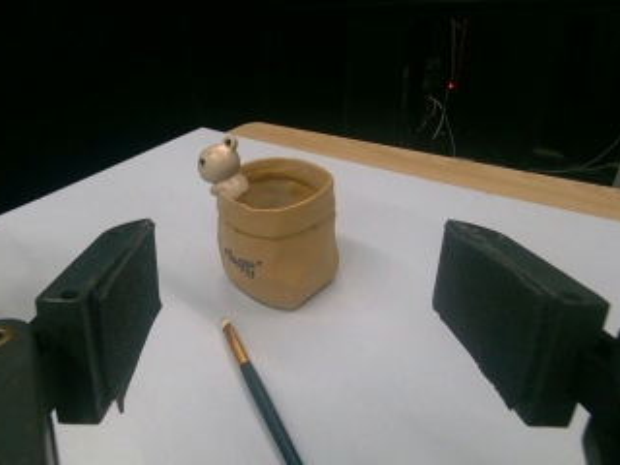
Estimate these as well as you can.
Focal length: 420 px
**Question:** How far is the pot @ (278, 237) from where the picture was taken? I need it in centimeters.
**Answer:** 24.5 centimeters

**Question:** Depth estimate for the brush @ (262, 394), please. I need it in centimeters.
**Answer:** 21.8 centimeters

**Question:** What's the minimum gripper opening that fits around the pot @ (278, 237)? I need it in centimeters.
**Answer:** 7.5 centimeters

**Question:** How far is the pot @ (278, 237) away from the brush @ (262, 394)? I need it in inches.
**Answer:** 3.4 inches

